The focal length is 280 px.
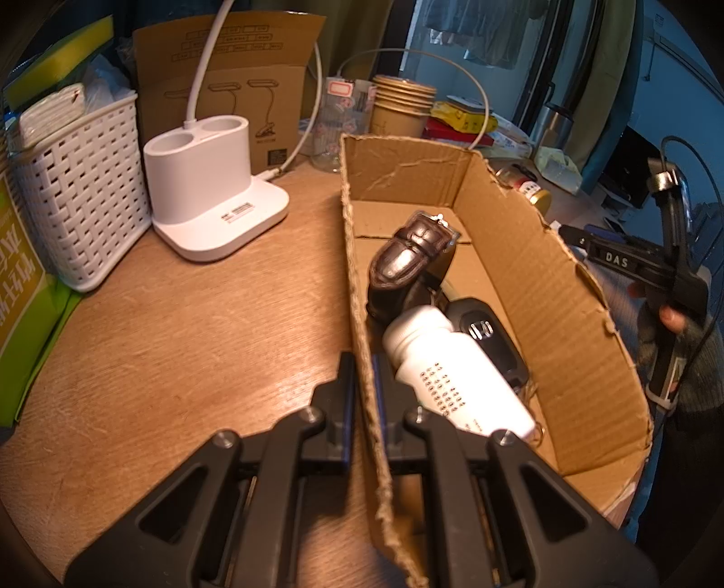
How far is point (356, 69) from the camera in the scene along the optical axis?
1.064 ft

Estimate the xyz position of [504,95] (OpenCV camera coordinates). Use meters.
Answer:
(0.943, -1.286, 1.284)

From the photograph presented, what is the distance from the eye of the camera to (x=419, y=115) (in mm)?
248

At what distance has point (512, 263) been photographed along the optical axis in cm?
17.5

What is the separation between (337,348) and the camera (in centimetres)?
14.7

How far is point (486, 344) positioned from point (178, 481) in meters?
0.147

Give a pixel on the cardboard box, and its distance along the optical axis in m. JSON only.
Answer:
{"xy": [521, 253], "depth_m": 0.166}

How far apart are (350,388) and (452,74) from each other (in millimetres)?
2739

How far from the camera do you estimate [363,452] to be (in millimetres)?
112

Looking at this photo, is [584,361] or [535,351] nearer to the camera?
[584,361]

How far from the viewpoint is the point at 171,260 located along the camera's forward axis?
165 millimetres

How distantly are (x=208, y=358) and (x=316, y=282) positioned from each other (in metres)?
0.081

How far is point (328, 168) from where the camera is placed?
0.273 m

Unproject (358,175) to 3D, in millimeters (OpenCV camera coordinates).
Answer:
(-1, -101, 225)

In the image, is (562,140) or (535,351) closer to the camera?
(535,351)

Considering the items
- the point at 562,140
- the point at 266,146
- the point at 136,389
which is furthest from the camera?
the point at 562,140

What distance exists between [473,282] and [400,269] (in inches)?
4.27

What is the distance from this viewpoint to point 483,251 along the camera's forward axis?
208 millimetres
